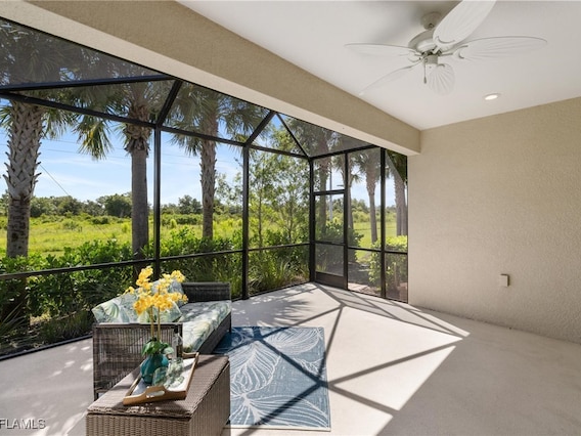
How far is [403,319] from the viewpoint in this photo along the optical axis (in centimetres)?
386

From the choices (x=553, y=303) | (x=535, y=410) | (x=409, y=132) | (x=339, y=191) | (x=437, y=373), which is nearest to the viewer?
(x=535, y=410)

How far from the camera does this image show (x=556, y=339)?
10.5 feet

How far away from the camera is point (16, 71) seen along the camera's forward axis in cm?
281

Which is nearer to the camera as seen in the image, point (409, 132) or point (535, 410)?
point (535, 410)

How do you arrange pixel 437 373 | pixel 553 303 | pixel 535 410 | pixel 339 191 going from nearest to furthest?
1. pixel 535 410
2. pixel 437 373
3. pixel 553 303
4. pixel 339 191

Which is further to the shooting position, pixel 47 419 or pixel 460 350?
pixel 460 350

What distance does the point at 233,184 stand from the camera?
5181 mm

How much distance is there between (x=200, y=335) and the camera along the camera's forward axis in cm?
253

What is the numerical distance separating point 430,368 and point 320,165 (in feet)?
13.8

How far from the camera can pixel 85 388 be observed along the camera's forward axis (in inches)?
94.6

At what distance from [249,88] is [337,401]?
259 cm

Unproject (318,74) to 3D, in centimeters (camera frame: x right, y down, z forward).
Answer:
(28, -140, 272)

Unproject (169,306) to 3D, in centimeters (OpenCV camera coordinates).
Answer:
(-71, 52, 168)

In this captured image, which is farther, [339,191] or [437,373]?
[339,191]

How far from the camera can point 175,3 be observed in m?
1.85

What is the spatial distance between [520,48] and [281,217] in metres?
4.51

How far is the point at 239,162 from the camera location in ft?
16.9

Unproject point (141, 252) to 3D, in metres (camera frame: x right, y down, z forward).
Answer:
(-2.13, 0.49, 4.10)

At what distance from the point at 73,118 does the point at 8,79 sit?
2.19 feet

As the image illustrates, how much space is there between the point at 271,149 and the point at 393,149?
7.35 feet

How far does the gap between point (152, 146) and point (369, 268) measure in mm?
4052

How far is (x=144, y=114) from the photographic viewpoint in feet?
12.5
